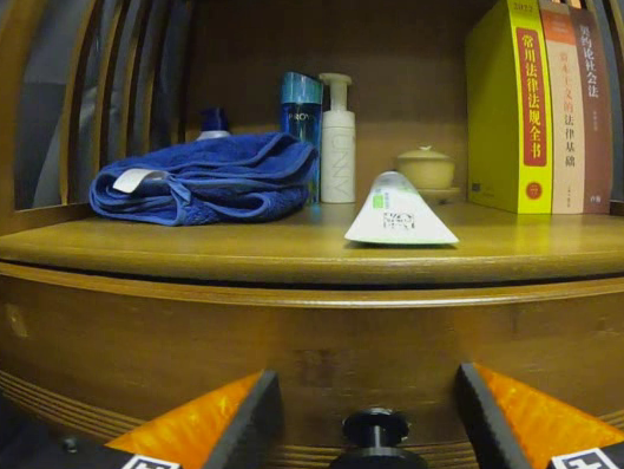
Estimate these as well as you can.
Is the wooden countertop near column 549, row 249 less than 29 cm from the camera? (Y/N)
Y
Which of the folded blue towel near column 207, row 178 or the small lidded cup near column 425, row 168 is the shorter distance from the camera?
the folded blue towel
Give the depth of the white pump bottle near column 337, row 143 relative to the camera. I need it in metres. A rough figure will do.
0.47 m
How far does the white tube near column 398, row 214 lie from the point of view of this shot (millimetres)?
211 mm
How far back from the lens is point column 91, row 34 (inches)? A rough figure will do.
11 in
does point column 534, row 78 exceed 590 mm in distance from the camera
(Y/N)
N
